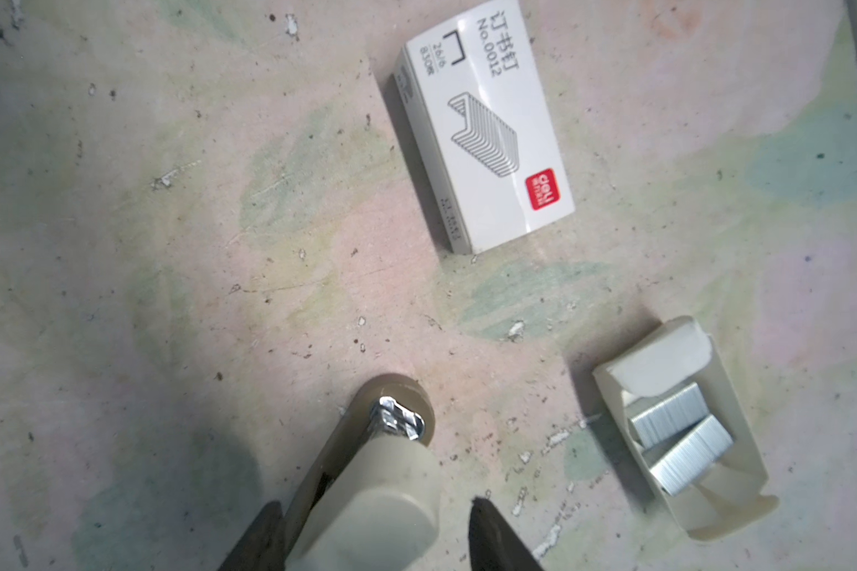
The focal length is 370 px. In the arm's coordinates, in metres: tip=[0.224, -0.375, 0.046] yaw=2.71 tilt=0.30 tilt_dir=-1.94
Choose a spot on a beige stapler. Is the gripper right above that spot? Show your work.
Beige stapler: at (387, 508)
Spot straight below the gripper: (371, 517)
Error right in the picture ≈ 0.004 m
Error up in the picture ≈ 0.012 m
Picture right, in the arm's axes = (cos(yaw), sin(yaw)) = (cos(2.71), sin(2.71)) = (-0.908, 0.418)
Picture up, in the arm's axes = (-sin(yaw), cos(yaw)) = (-0.418, -0.908)
Move = error right × picture right + error up × picture up = 0.004 × (-0.908, 0.418) + 0.012 × (-0.418, -0.908) = (-0.009, -0.009) m
Target = tip + move = (0.224, -0.375) + (-0.009, -0.009) = (0.215, -0.384) m
Distance to move = √((-0.009)² + (-0.009)²) = 0.013 m
Lined up (within 0.02 m)? 0.013 < 0.02, so yes
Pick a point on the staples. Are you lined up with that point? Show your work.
Staples: at (680, 441)
Spot straight below the gripper: (371, 517)
Error right in the picture ≈ 0.103 m
Error up in the picture ≈ 0.002 m
Picture right, in the arm's axes = (cos(yaw), sin(yaw)) = (cos(2.71), sin(2.71)) = (-0.908, 0.418)
Picture up, in the arm's axes = (-sin(yaw), cos(yaw)) = (-0.418, -0.908)
Move = error right × picture right + error up × picture up = 0.103 × (-0.908, 0.418) + 0.002 × (-0.418, -0.908) = (-0.094, 0.041) m
Target = tip + move = (0.224, -0.375) + (-0.094, 0.041) = (0.130, -0.334) m
Distance to move = √((-0.094)² + 0.041²) = 0.103 m
Lined up (within 0.02 m)? 0.103 ≥ 0.02, so no
